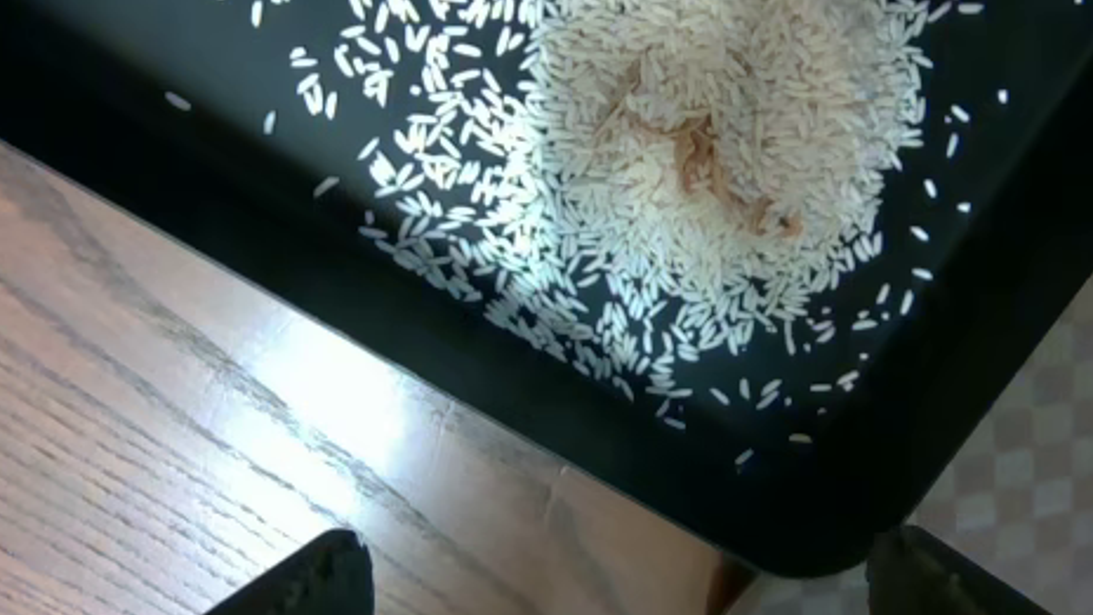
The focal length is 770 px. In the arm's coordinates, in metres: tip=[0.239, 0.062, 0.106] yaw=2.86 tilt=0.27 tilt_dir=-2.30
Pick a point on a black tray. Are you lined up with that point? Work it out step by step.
Black tray: at (48, 62)
Where the gripper would land: (561, 334)
Error right in the image ≈ -0.121 m
Error up in the image ≈ 0.068 m
Image right, in the arm's axes = (cos(yaw), sin(yaw)) = (cos(2.86), sin(2.86)) = (-0.961, 0.278)
Image up, in the arm's axes = (-sin(yaw), cos(yaw)) = (-0.278, -0.961)
Move = error right × image right + error up × image up = -0.121 × (-0.961, 0.278) + 0.068 × (-0.278, -0.961) = (0.097, -0.099) m
New position = tip + move = (0.239, 0.062) + (0.097, -0.099) = (0.336, -0.037) m
Distance to move = √(0.097² + (-0.099)²) = 0.139 m
Lined up (within 0.02 m)? 0.139 ≥ 0.02, so no
